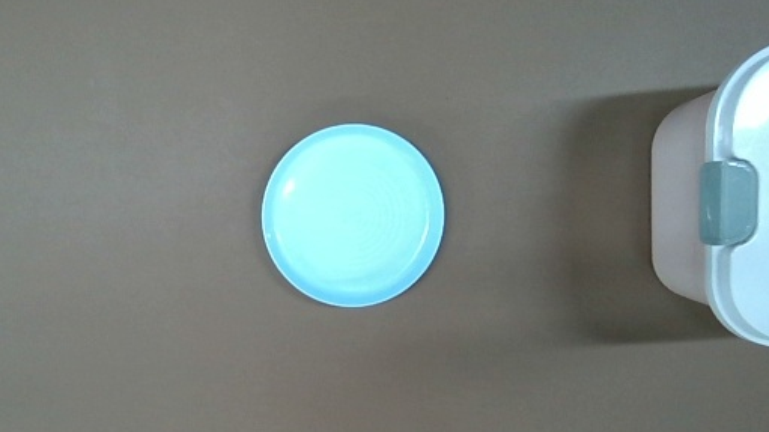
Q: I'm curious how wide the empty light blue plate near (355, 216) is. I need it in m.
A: 0.187 metres
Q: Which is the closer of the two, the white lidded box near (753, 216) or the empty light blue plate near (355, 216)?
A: the white lidded box
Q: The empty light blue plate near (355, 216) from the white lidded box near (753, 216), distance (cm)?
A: 33.5 centimetres
